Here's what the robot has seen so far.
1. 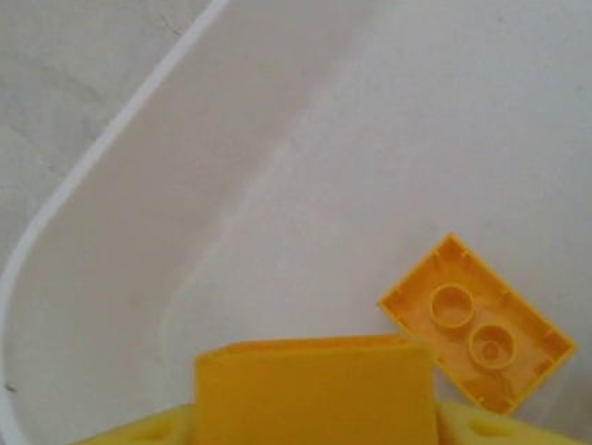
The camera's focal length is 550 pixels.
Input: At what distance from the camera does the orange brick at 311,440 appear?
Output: 7.4 centimetres
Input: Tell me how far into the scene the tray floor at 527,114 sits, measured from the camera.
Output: 19.3 centimetres
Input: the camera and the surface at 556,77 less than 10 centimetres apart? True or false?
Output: false
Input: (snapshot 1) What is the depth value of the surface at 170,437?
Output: 7.7 centimetres
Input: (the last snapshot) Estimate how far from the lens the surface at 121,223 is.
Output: 18.0 centimetres
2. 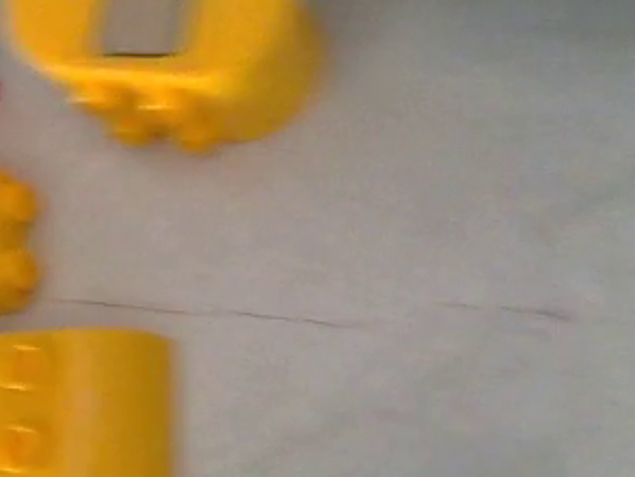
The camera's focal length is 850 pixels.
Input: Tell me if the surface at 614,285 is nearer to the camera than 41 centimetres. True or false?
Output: true
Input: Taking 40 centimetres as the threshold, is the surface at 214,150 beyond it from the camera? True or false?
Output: false
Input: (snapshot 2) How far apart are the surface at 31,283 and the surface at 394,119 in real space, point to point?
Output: 8.8 centimetres
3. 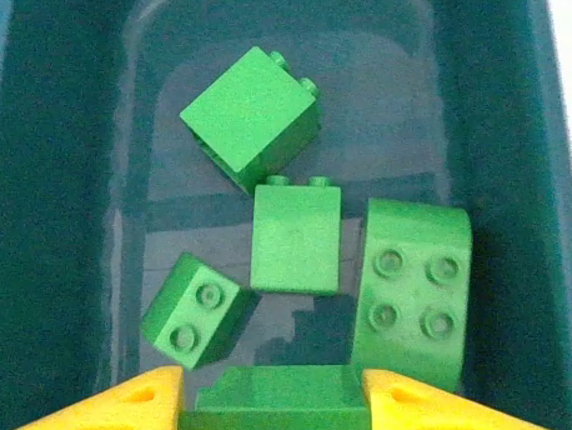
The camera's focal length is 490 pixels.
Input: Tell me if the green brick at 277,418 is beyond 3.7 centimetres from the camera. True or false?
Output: true
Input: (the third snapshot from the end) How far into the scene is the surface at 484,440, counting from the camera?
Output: 7.4 centimetres
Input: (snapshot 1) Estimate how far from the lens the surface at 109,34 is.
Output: 27.5 centimetres
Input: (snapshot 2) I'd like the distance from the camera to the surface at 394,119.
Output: 18.8 centimetres
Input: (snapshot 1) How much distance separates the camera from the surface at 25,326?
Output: 15.8 centimetres
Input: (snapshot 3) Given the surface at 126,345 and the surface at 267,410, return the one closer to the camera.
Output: the surface at 267,410
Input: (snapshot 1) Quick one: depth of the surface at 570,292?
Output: 17.0 centimetres
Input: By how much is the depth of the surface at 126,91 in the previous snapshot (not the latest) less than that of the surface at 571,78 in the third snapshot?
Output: 2.8 centimetres
